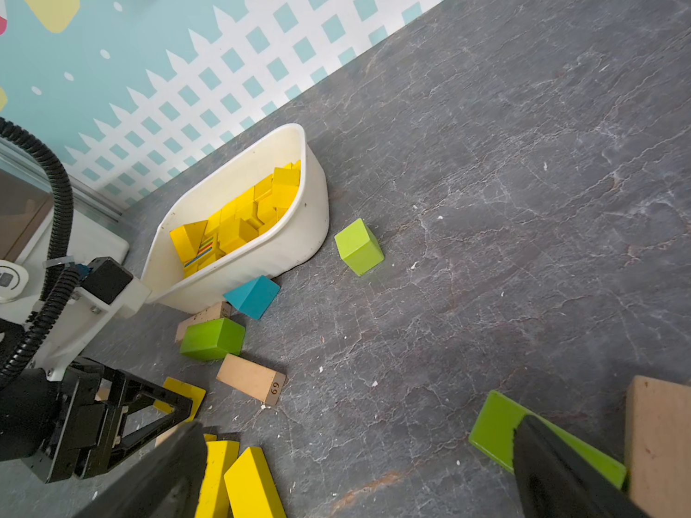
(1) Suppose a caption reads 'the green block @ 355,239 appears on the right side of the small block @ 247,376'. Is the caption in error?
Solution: No
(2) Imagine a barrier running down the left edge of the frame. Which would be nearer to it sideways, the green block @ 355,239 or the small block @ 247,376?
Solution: The small block
